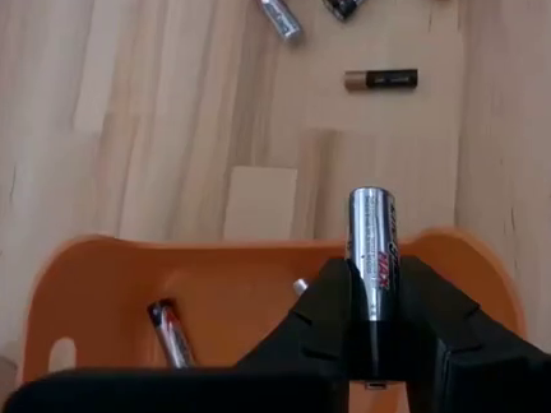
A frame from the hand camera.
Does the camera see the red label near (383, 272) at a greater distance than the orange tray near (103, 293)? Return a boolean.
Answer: False
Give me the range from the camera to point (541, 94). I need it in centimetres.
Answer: 21.8
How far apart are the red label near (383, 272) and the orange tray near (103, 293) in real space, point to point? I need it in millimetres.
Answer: 175
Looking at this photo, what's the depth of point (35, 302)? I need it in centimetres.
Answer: 19.1
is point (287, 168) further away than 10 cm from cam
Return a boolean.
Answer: True
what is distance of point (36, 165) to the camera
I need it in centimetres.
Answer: 30.1
